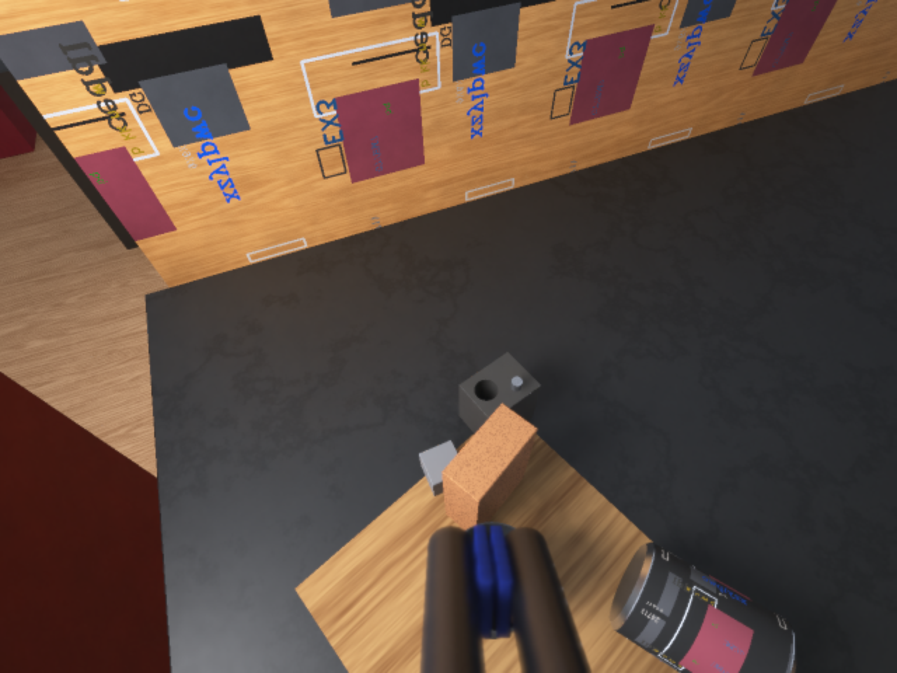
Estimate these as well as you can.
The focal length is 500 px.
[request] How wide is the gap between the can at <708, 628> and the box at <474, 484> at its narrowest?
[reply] ~4.5 in
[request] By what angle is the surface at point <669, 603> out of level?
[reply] ~13 degrees
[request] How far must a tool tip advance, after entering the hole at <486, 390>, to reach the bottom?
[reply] ~1.4 in
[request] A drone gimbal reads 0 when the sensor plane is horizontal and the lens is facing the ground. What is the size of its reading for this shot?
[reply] ~35 degrees
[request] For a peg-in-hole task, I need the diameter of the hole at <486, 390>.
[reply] ~0.9 in
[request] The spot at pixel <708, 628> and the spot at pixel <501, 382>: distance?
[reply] ~9.6 in
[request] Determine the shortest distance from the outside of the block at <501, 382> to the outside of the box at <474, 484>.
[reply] ~0.3 in
